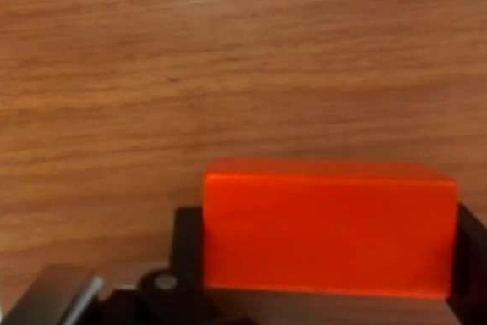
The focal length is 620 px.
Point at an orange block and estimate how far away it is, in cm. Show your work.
Location: (330, 230)
Edges: (203, 220), (456, 234)
Apparent size = √((456 - 203)² + (234 - 220)²) = 253 px
Actual size ≈ 6.0 cm
Distance = focal length × actual size / apparent size = 620 × 6.0 / 253 = 14.7 cm
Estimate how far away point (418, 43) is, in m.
0.18
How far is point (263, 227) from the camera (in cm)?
14.7
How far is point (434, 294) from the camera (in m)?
0.15
